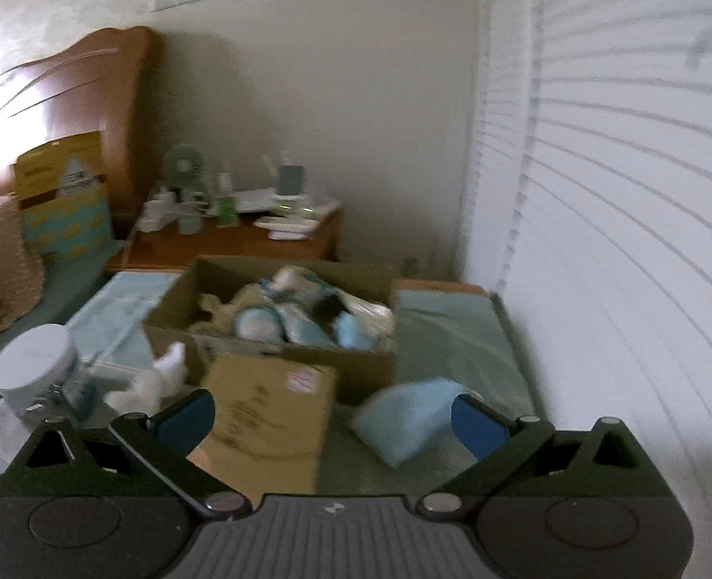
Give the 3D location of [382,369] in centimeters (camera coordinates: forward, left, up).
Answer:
(28.3, -2.1, -6.2)

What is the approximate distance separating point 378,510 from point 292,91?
990 mm

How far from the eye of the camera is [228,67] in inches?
32.32

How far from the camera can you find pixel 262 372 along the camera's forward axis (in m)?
0.26

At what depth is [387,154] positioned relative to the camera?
921 mm

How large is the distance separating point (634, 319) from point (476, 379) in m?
0.17

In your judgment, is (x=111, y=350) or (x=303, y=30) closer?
(x=111, y=350)

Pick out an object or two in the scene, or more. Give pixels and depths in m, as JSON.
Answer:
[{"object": "headboard", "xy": [51, 114], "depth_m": 0.750}]

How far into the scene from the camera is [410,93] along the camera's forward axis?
0.84 metres

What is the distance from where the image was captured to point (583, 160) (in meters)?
0.27

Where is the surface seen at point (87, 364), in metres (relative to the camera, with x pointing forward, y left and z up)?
(0.331, 0.303, -0.081)

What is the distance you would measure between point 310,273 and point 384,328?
107 mm

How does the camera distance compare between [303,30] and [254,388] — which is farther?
[303,30]

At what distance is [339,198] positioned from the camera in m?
0.99

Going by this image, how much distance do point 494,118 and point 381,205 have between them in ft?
1.33

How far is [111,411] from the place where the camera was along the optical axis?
0.28 meters

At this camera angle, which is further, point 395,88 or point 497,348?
point 395,88

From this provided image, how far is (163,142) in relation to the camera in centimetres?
92.1
